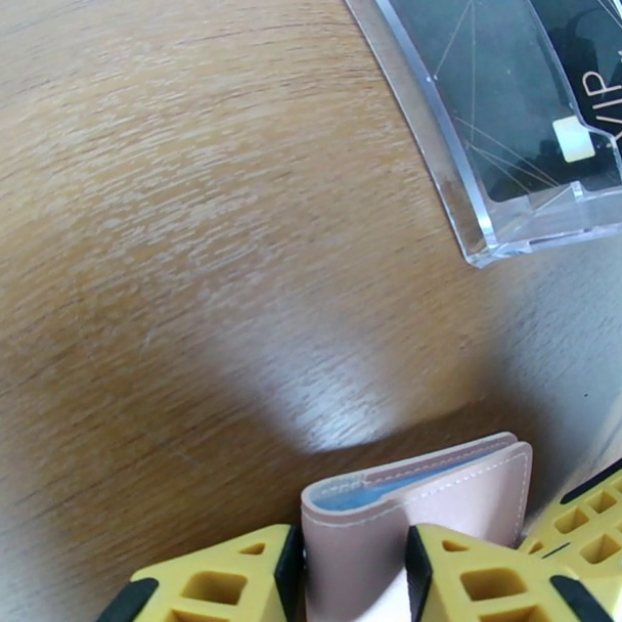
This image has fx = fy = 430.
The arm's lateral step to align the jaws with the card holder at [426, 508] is 1.2cm right.
